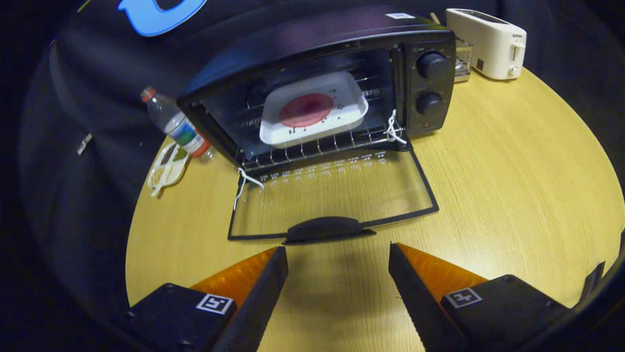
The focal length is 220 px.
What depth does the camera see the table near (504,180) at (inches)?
8 in

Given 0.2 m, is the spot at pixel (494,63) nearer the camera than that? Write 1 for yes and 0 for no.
0

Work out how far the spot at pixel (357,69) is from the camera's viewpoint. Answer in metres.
0.33 m

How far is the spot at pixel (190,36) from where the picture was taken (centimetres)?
41 cm

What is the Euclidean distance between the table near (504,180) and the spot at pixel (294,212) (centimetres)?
29 cm

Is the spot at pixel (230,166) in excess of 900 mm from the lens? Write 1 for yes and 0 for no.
0

